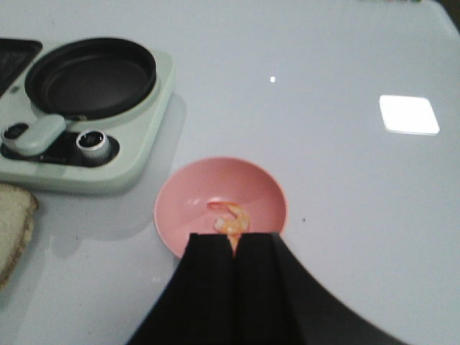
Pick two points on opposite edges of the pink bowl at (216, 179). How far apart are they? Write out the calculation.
Real span ≈ 13.4 cm
Edges: (154, 217), (280, 186)
Apparent span = √((280 − 154)² + (217 − 186)²) = 130 px
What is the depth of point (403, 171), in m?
0.47
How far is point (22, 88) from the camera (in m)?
0.47
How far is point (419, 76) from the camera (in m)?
0.59
